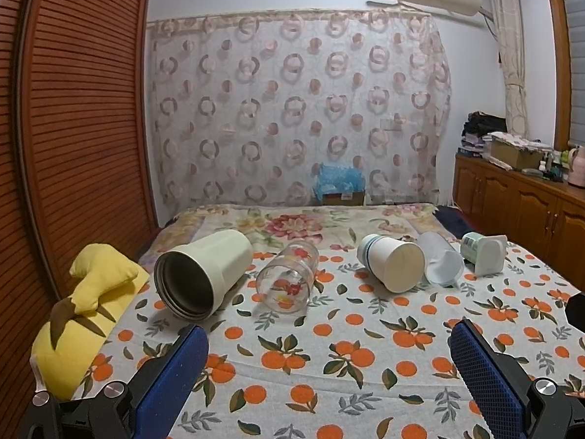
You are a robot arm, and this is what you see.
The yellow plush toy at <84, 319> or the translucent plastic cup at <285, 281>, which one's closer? The translucent plastic cup.
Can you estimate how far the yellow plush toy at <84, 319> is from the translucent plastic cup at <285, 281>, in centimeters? 42.6 centimeters.
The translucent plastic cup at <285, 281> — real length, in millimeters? 99 millimeters.
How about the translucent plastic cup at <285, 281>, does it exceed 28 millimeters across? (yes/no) Yes.
